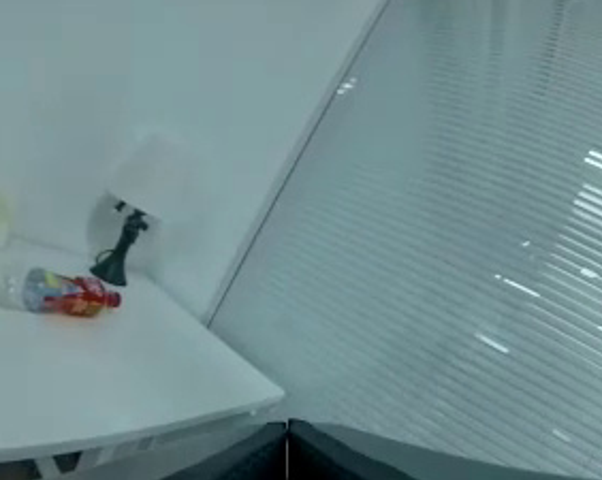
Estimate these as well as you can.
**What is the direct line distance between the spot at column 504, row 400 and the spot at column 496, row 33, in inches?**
35.0 inches

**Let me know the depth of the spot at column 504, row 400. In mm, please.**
544 millimetres

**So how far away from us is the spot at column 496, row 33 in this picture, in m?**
0.729 metres

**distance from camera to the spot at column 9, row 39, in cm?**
47.5 centimetres

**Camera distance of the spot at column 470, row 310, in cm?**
62.3 centimetres

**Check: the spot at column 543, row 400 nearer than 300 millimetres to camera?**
no

